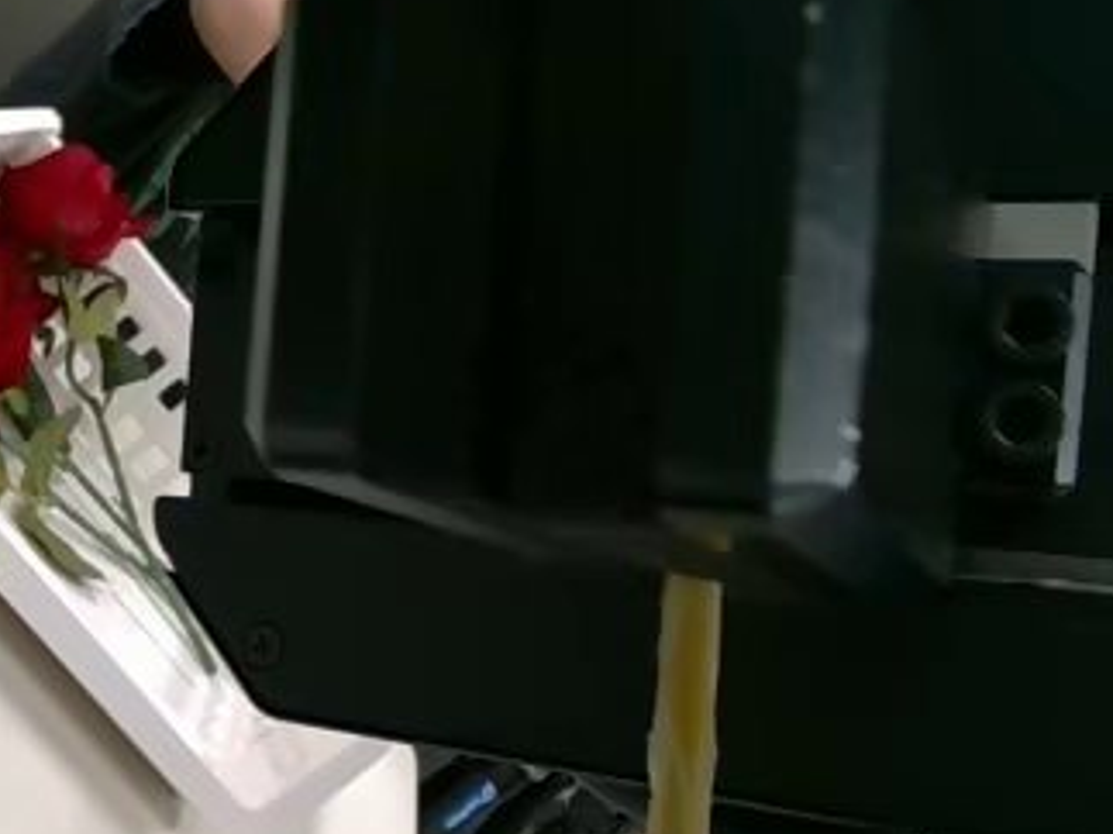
(1) Looking at the picture, what's the actual width of the red rose at (70, 201)?
Solution: Around 62 millimetres, I'd say.
(2) How far away from the viewer does the red rose at (70, 201) sit?
Solution: It's roughly 747 millimetres from the lens.
